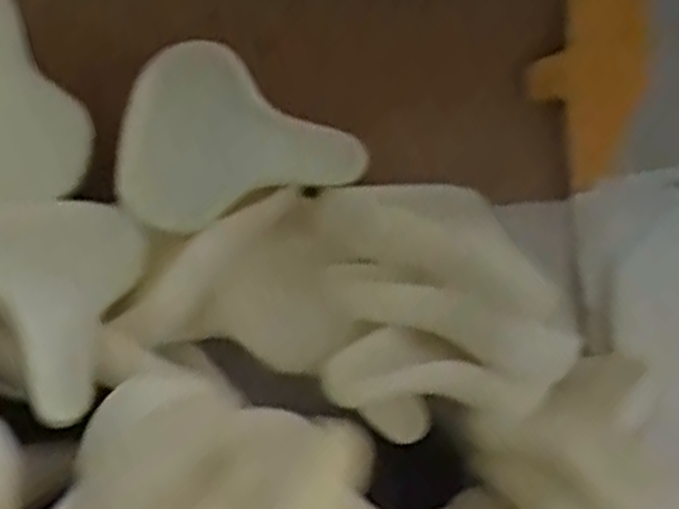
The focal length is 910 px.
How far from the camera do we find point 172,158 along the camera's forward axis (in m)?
0.91

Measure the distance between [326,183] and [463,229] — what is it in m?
0.15

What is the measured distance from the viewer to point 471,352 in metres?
0.85

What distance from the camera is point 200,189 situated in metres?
0.91

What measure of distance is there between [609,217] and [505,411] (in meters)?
0.39

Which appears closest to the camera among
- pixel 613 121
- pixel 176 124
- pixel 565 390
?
pixel 565 390

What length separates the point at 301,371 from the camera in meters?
0.92

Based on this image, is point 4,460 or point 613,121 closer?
point 4,460

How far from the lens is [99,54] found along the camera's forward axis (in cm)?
94.8

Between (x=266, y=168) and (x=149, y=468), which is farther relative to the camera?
(x=266, y=168)

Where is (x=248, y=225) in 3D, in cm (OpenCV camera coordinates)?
(-9.2, -2.9, 90.8)

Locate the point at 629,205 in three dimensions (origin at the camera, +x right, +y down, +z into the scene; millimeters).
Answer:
(345, -58, 1088)

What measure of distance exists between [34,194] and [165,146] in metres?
0.17

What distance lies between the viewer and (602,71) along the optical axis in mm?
1044

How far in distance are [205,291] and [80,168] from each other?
199 millimetres

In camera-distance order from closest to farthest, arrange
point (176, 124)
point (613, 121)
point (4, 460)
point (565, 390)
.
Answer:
point (4, 460)
point (565, 390)
point (176, 124)
point (613, 121)

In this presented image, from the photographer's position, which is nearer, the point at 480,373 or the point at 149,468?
the point at 149,468

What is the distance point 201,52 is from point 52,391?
34.9 centimetres

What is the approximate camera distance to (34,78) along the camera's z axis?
0.96 m

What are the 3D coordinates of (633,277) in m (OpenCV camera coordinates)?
(0.407, 0.032, 1.268)

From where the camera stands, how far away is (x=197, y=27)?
917 millimetres

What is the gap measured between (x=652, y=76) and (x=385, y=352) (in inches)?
15.49

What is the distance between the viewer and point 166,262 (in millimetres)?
927
